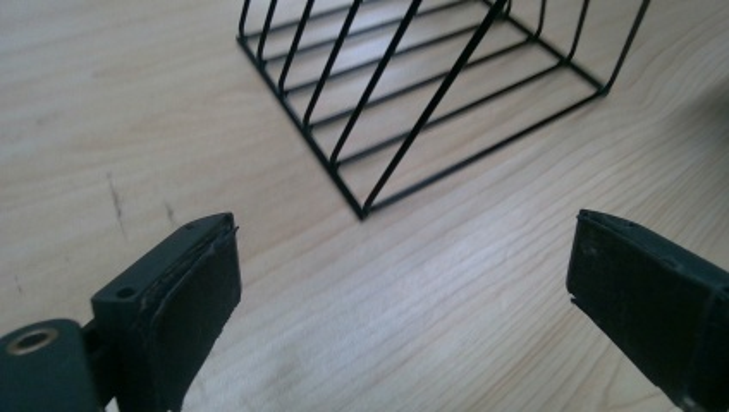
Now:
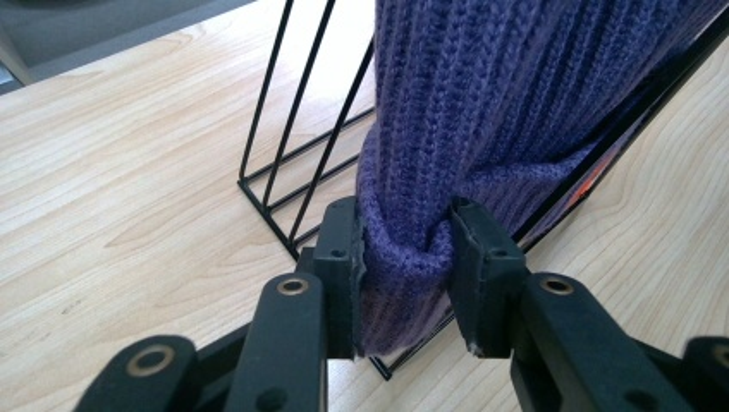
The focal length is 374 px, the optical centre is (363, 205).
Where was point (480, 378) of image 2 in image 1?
[464, 233]
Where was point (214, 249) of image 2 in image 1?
[201, 90]
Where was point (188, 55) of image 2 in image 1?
out of view
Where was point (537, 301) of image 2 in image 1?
on the gripper
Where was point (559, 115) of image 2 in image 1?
out of view
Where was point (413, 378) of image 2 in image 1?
[390, 223]
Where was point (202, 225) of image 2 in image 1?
[193, 70]
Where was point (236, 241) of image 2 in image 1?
[225, 86]
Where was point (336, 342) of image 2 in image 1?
on the gripper
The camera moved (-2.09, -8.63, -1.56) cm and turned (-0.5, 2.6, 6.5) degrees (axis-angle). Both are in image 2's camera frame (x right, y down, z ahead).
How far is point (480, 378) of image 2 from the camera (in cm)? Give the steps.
Match in image 1: (464, 233)
Lens distortion: small
Corrected for the turn = (464, 233) rotated by (0.5, -2.6, -6.5) degrees = (448, 219)
Disparity in y = 219 - 378 = -159 px
Pixels from centre = 219 - 205 = 14 px
Depth = (focal length * move down - pixels from centre * move ahead) / disparity = (374 * (-8.63) - 14 * (-1.56)) / (-159) = (-3227.62 - (-21.84)) / (-159) = -3205.78 / (-159) = 20.2 cm
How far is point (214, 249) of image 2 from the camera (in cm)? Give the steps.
Match in image 1: (201, 90)
Lens distortion: small
Corrected for the turn = (201, 90) rotated by (0.5, -2.6, -6.5) degrees = (167, 104)
Disparity in y = 104 - 249 = -145 px
Pixels from centre = 104 - 205 = -101 px
Depth = (focal length * move down - pixels from centre * move ahead) / disparity = (374 * (-8.63) - (-101) * (-1.56)) / (-145) = (-3227.62 - 157.56) / (-145) = -3385.18 / (-145) = 23.3 cm
